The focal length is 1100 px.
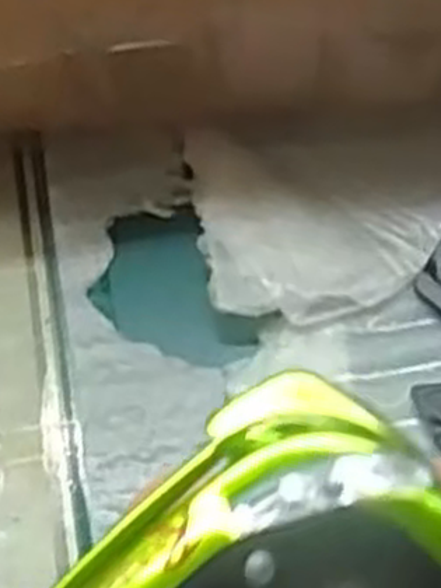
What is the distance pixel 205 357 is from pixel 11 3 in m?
0.090

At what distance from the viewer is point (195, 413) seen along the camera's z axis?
257 millimetres

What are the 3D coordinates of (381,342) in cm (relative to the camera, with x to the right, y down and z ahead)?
(3.9, 1.2, 26.3)

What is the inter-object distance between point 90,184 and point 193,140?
2.9 cm

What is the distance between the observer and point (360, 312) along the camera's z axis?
26.4cm

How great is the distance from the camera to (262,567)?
93mm

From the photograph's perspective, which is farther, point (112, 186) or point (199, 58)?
point (112, 186)

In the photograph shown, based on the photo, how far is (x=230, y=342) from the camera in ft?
0.870

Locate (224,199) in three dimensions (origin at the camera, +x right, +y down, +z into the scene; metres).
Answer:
(0.001, -0.023, 0.272)

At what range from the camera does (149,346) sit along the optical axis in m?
0.266

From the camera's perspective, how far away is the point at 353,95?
0.901 feet

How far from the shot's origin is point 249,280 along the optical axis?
26.1cm

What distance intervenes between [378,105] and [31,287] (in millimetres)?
98

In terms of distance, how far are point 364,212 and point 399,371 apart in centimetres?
4.4

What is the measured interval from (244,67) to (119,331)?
69 millimetres

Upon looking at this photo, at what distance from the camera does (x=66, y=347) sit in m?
0.267

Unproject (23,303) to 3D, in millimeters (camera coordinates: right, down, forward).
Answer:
(-49, 2, 274)

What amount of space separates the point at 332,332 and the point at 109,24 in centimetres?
8.7

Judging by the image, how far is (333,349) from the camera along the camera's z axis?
0.262 metres
